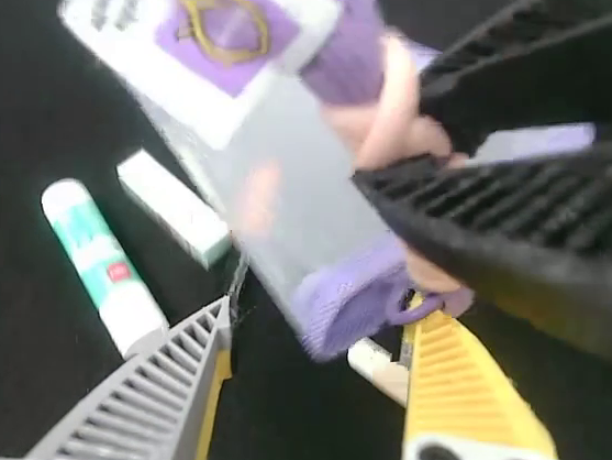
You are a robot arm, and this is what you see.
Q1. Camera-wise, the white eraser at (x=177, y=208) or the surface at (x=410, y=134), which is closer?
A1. surface at (x=410, y=134)

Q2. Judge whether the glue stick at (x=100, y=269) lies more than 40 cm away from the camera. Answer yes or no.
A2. no

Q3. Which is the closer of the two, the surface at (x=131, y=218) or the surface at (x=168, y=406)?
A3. surface at (x=168, y=406)

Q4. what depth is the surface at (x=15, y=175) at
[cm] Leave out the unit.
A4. 24.4

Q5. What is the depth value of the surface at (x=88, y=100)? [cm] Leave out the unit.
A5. 27.2

